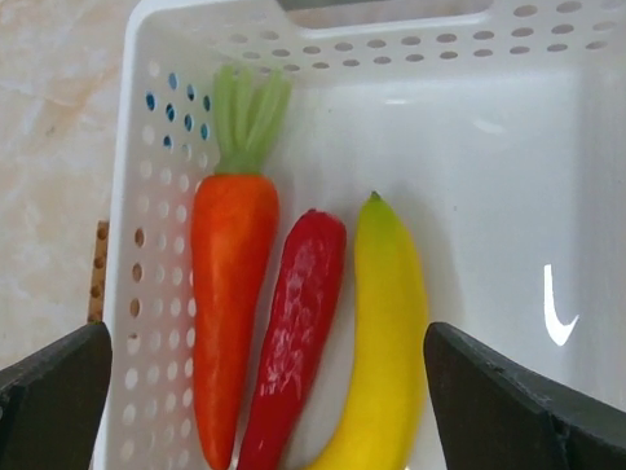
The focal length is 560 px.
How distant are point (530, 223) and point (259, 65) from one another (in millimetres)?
148

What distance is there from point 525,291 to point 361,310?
0.076 meters

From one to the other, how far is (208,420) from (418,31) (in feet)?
0.649

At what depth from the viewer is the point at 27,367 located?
10.2 cm

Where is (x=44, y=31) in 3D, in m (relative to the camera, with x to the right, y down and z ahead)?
(-0.171, -0.129, 0.350)

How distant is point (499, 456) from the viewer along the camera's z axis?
100 mm

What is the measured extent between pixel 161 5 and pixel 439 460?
0.235 metres

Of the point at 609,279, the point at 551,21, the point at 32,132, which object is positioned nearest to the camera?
the point at 551,21

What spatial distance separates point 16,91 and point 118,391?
0.762 feet

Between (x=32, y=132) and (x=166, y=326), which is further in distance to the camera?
(x=32, y=132)

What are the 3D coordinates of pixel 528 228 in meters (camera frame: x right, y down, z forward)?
(0.098, -0.003, 0.260)

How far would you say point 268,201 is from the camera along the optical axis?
10.34 inches

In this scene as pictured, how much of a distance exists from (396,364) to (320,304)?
0.143 feet

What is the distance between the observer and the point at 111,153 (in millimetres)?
327

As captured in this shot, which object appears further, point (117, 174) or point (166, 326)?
point (166, 326)

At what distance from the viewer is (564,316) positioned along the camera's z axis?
252mm

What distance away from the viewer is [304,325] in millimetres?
254

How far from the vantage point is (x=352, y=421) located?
0.238 metres

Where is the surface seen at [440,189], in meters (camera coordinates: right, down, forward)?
(0.061, -0.021, 0.273)

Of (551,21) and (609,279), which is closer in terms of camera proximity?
(551,21)

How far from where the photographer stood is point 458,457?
4.77 inches

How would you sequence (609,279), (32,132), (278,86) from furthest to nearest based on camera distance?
(32,132), (278,86), (609,279)

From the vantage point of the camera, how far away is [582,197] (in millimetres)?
256
